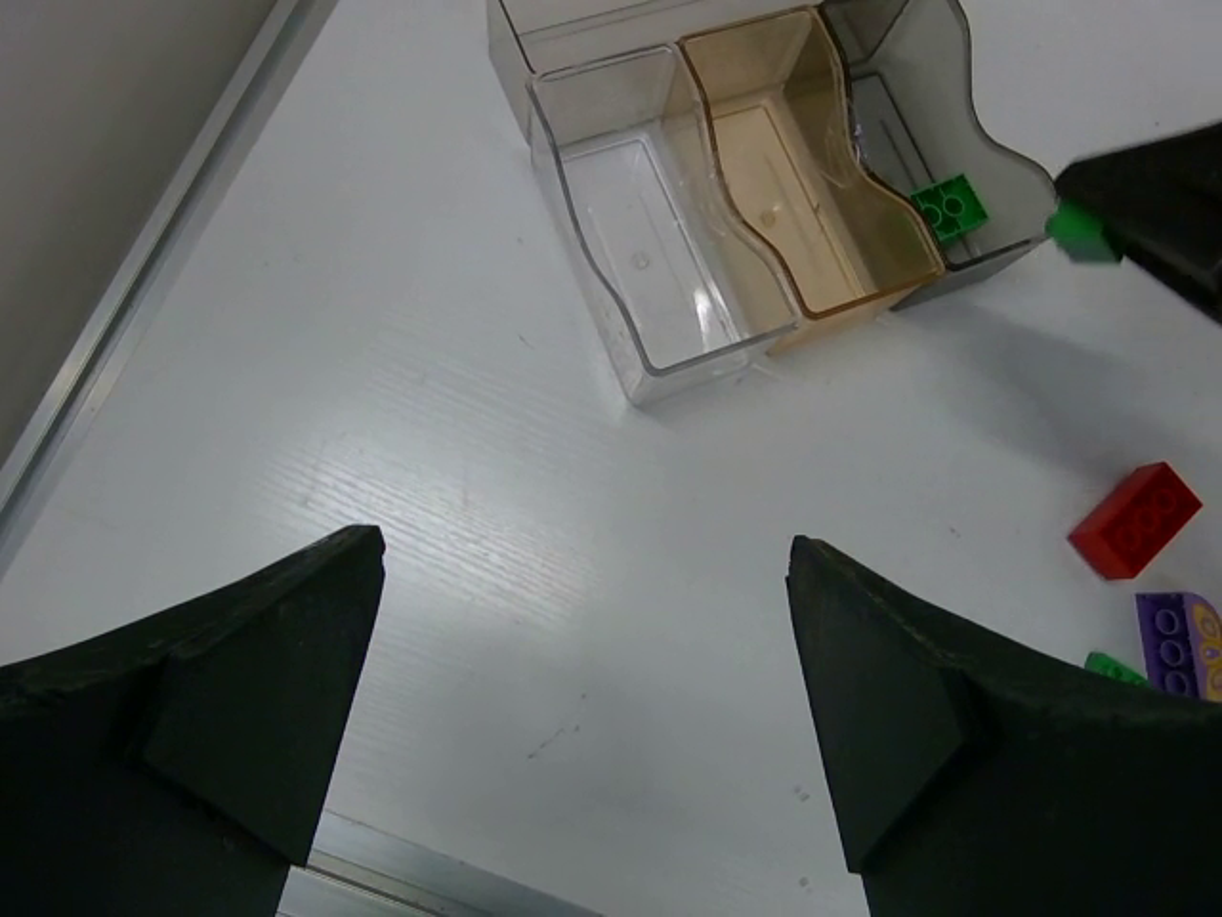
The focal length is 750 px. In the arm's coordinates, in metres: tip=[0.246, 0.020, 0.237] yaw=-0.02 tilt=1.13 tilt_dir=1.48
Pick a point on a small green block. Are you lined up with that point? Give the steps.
Small green block: pixel (951, 209)
Spot straight below the gripper: (528, 608)
Gap right in the picture ≈ 0.229 m
Gap up in the picture ≈ 0.225 m
Picture right, in the arm's axes = (cos(yaw), sin(yaw)) = (cos(-0.02), sin(-0.02)) = (1.000, -0.020)
Picture up, in the arm's axes = (-sin(yaw), cos(yaw)) = (0.020, 1.000)
Move = gap right * picture right + gap up * picture up = 0.229 * (1.000, -0.020) + 0.225 * (0.020, 1.000) = (0.234, 0.220) m
New position = tip + move = (0.246, 0.020) + (0.234, 0.220) = (0.480, 0.240) m
Distance to move = sqrt(0.234^2 + 0.220^2) = 0.321 m
Lined up (within 0.02 m)? 0.321 >= 0.02, so no
